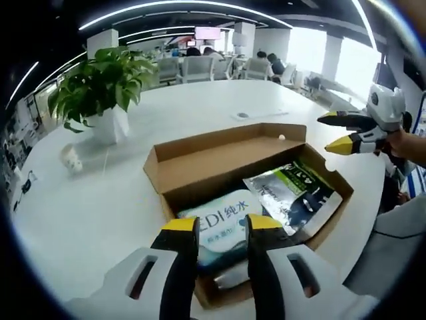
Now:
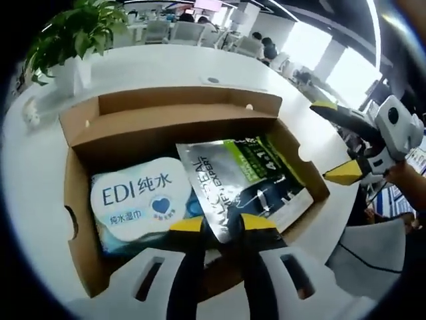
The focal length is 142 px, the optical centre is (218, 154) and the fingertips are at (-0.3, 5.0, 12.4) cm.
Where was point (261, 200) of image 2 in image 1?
[307, 205]
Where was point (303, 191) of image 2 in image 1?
[334, 194]
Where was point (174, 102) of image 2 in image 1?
[219, 143]
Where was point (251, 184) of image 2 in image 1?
[298, 196]
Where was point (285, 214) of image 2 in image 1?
[324, 211]
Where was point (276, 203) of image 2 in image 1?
[316, 205]
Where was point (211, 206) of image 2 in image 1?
[277, 215]
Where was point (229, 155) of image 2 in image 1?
[279, 180]
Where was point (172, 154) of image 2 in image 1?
[241, 186]
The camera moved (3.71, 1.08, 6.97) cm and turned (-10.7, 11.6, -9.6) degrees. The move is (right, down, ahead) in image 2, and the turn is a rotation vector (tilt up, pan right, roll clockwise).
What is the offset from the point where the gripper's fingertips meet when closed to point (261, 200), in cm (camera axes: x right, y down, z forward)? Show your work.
Same point in image 1: (307, 205)
Lens distortion: too large to triangulate
Depth by eye ≈ 14.4 cm
Right of the camera ≈ 4.7 cm
Down from the camera ≈ 4.9 cm
Offset = (right, down, depth) − fingertips = (4.7, 4.9, 14.4) − (-0.3, 5.0, 12.4) = (5.0, -0.1, 2.0) cm
Between the fingers? no
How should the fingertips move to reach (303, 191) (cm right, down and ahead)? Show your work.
Same point in image 1: (334, 194)
Lens distortion: too large to triangulate
Depth by eye ≈ 17.5 cm
Right of the camera ≈ 12.4 cm
Down from the camera ≈ 5.4 cm
Offset = (right, down, depth) − fingertips = (12.4, 5.4, 17.5) − (-0.3, 5.0, 12.4) = (12.7, 0.4, 5.1) cm
Between the fingers? no
